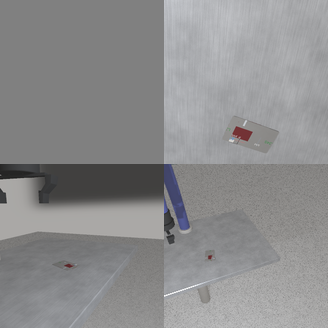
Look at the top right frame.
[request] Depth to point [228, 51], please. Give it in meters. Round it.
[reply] Its depth is about 0.28 meters.
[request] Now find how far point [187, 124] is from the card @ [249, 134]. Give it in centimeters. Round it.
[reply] My estimate is 11 centimeters.
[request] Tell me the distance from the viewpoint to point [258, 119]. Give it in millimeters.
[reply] Maybe 332 millimeters.
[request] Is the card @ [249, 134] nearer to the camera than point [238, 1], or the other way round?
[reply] Point [238, 1] is closer.
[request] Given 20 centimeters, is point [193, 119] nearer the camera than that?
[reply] no
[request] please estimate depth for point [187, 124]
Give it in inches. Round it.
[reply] About 13 inches from the camera.
